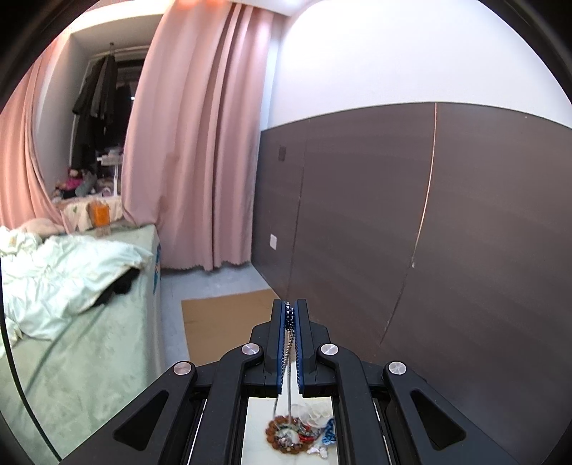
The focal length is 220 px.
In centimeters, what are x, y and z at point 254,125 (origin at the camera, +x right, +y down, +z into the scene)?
(-25.7, -92.8, 145.7)

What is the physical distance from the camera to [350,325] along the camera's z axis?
90.4 cm

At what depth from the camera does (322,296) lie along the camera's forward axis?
107.6 centimetres

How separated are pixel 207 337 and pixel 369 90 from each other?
141.6 centimetres

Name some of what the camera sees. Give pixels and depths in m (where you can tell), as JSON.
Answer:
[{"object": "silver chain", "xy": [288, 345]}, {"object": "dark wall panel", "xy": [429, 233], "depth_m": 0.571}]

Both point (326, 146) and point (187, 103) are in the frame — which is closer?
point (326, 146)

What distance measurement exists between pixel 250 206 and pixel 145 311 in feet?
4.07

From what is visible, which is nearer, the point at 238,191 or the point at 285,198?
the point at 285,198

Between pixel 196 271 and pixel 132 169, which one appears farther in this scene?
pixel 196 271

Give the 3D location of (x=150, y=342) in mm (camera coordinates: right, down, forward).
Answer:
(-413, 279, 523)

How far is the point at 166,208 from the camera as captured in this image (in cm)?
139.4

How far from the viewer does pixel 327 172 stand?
970 mm

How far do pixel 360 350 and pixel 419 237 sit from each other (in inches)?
21.32

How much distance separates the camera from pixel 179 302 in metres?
1.31

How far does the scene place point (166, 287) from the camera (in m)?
1.43

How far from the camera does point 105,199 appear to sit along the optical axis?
1.16m

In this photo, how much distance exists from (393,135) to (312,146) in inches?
19.86

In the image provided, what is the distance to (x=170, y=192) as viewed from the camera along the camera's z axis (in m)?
1.36
